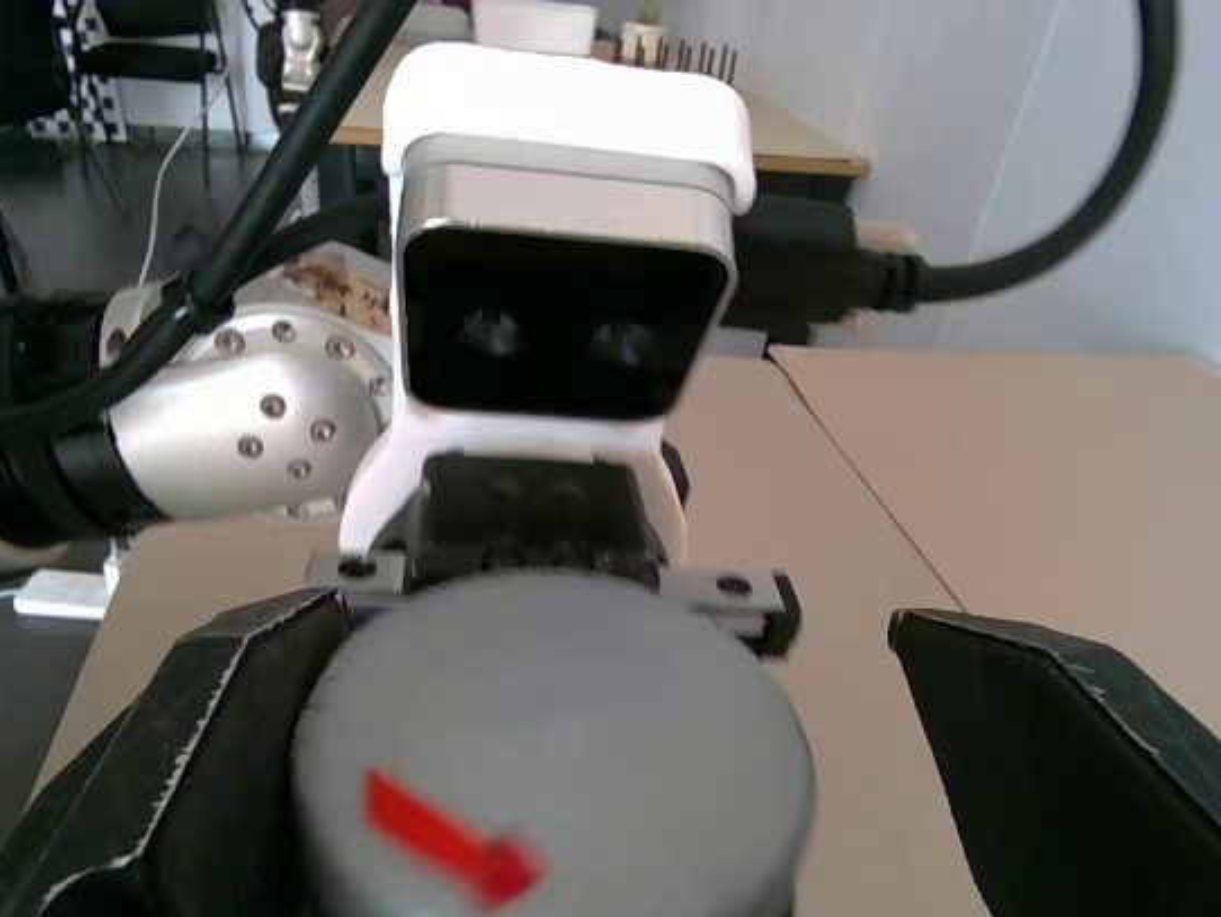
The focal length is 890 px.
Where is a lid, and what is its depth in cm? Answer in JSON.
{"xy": [548, 780], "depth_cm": 7.7}
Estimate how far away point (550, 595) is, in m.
0.104
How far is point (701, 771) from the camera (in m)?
0.080
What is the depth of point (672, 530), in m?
0.158
